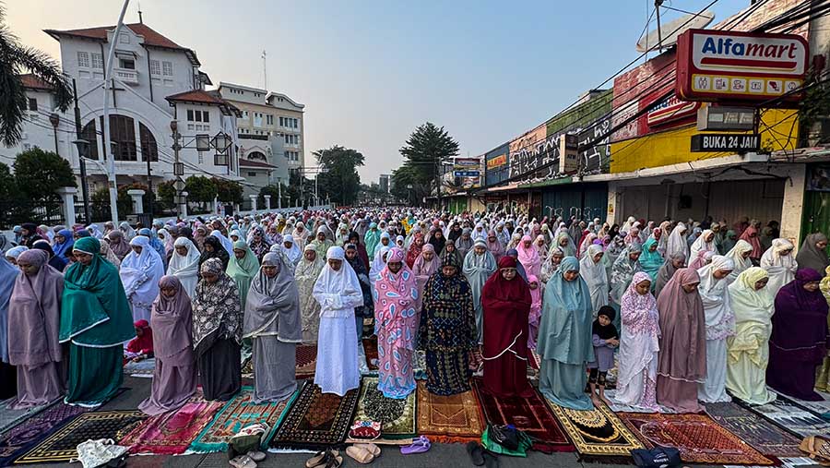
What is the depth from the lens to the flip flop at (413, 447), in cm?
339.3
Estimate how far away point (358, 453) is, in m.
3.252
